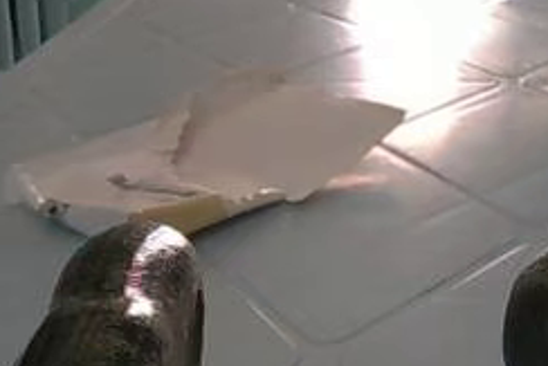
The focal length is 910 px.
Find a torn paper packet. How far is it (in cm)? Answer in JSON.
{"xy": [252, 142], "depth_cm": 43.9}
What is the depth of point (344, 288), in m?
0.323
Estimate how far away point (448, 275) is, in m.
0.325
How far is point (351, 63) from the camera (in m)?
0.549
